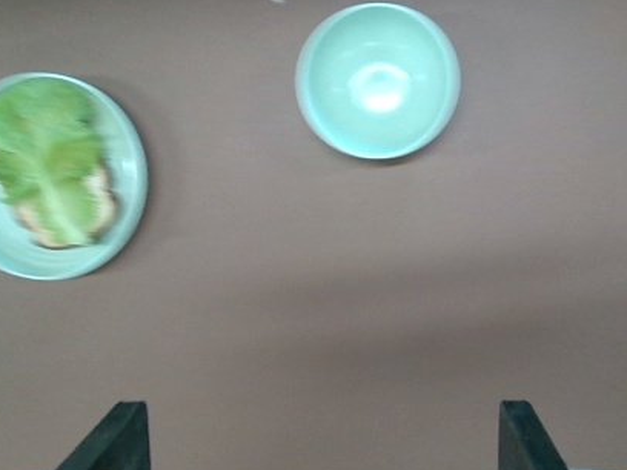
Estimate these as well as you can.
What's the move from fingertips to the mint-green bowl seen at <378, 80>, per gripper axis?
Right by 1 inch, up by 5 inches, forward by 16 inches.
